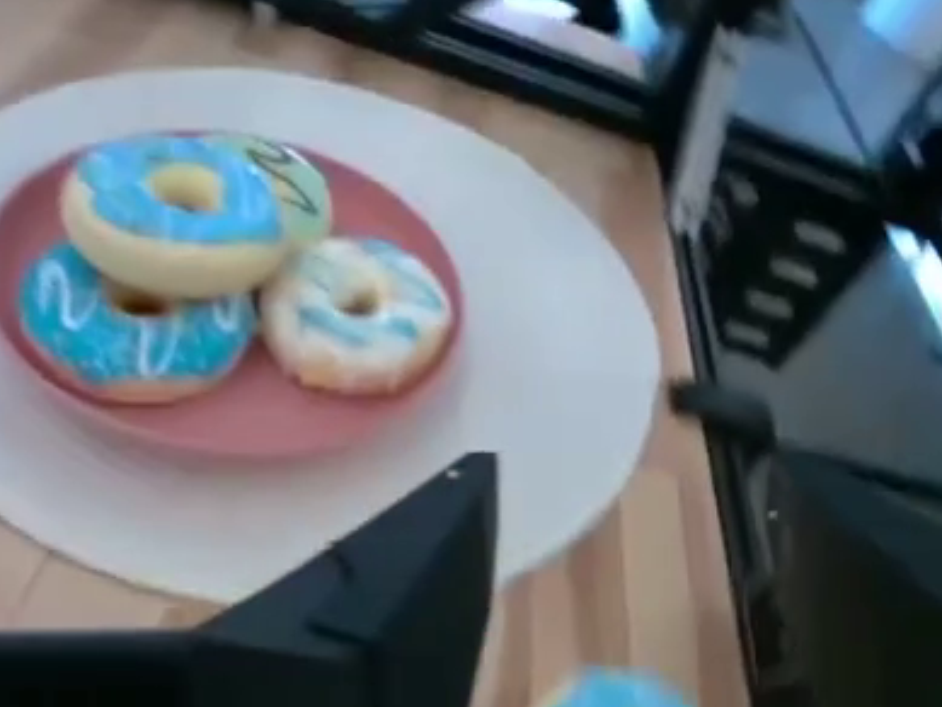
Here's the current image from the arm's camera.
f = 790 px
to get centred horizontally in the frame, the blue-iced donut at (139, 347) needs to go right.
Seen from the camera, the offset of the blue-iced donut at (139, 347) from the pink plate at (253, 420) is 3.3 centimetres left, 3.0 centimetres up and 2.6 centimetres back.
